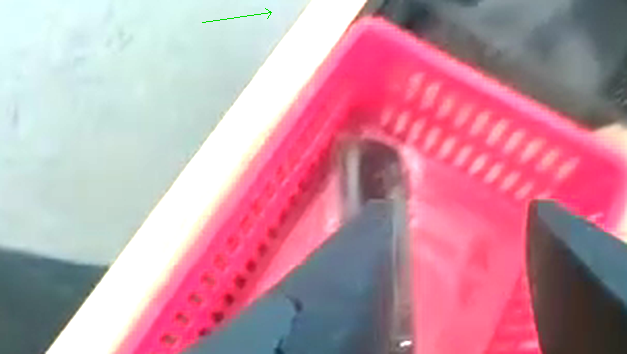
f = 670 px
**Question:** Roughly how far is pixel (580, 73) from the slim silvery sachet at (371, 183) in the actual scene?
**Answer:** around 4.4 inches

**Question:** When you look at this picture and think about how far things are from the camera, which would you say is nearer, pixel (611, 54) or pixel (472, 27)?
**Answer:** pixel (472, 27)

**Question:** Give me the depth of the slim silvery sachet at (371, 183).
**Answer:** around 10.2 inches

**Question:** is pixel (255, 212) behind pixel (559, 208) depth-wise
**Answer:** yes

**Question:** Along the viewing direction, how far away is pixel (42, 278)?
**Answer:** around 24.0 inches

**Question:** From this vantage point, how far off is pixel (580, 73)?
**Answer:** around 11.3 inches

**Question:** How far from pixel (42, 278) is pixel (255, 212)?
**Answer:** around 17.1 inches

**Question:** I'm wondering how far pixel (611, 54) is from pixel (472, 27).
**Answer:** around 3.6 inches

